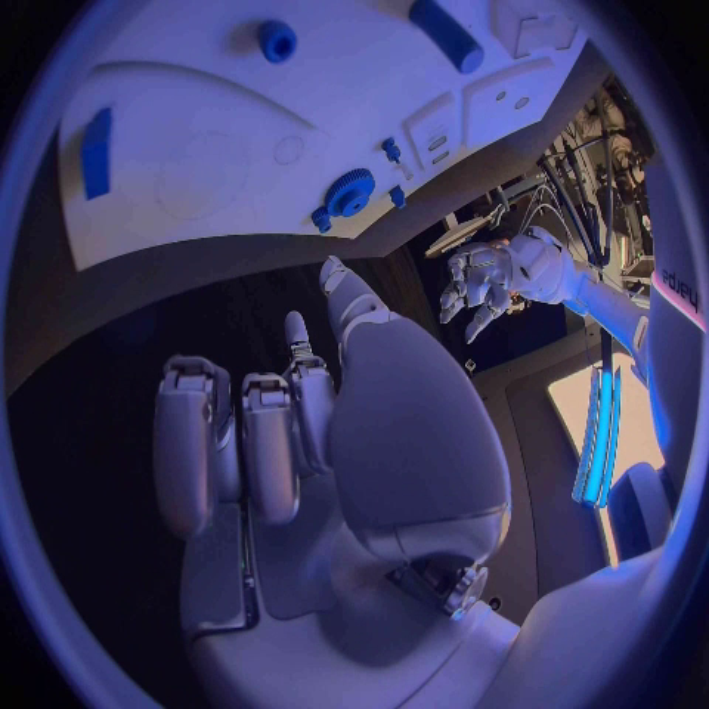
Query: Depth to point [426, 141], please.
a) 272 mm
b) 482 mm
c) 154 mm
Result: c
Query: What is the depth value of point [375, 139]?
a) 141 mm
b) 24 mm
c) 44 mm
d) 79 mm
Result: a
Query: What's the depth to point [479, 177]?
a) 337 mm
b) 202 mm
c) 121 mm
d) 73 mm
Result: a
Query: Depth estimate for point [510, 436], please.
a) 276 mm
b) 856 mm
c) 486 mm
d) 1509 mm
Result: d
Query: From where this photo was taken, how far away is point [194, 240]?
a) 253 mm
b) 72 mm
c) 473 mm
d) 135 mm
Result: d
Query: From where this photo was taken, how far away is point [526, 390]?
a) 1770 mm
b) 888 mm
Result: a
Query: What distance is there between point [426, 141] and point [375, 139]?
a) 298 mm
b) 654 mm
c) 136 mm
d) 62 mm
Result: d
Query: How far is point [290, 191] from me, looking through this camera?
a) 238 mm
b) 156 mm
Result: b
